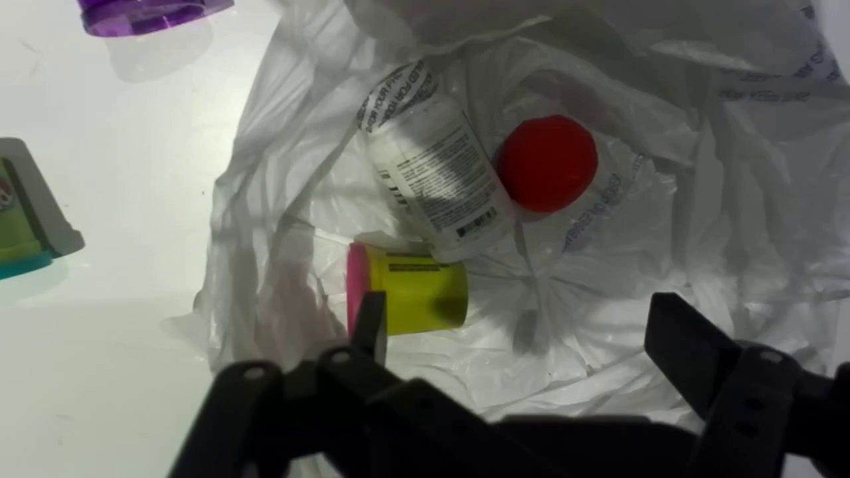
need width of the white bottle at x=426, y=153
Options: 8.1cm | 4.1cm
4.1cm
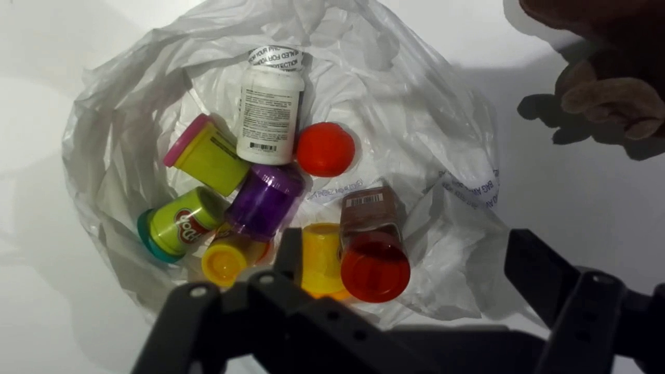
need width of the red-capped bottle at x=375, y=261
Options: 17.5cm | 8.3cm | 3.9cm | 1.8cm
3.9cm
